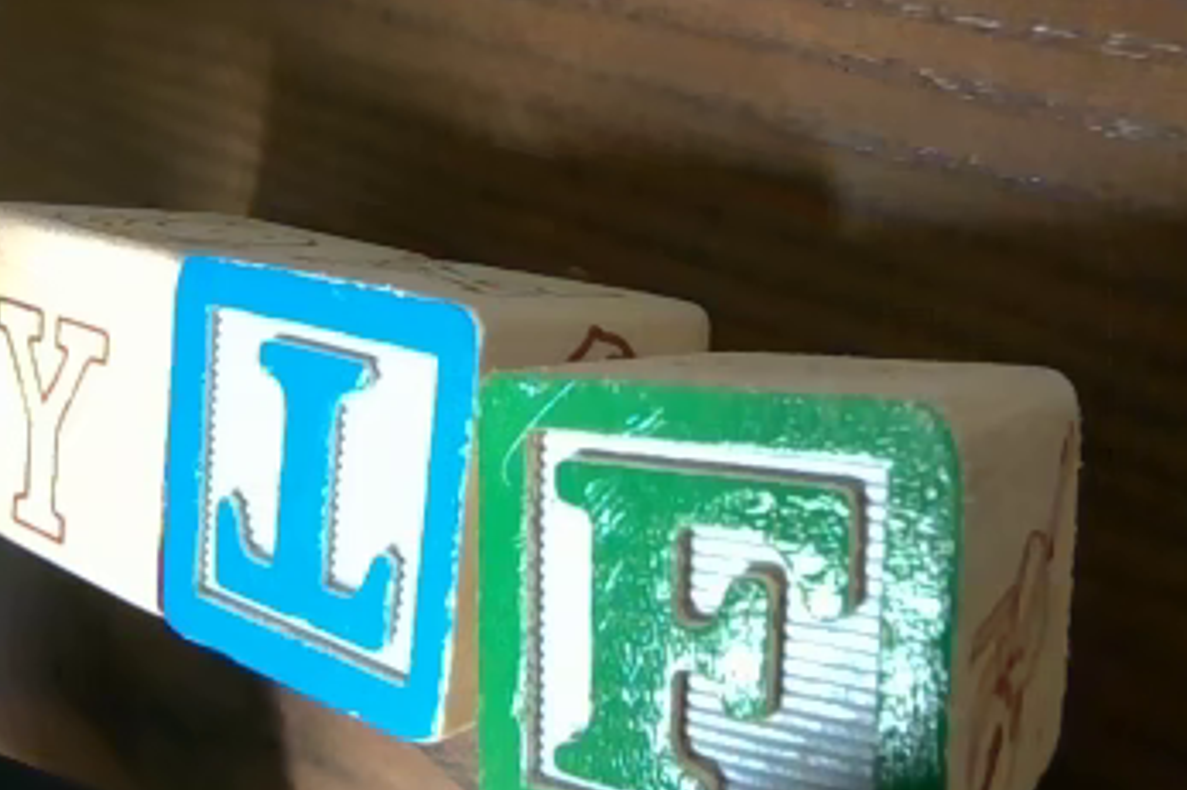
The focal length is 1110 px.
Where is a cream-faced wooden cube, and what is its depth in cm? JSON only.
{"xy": [781, 521], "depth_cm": 5.6}
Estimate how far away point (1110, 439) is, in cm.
7.8
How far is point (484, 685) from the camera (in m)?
0.068
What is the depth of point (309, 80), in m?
0.116
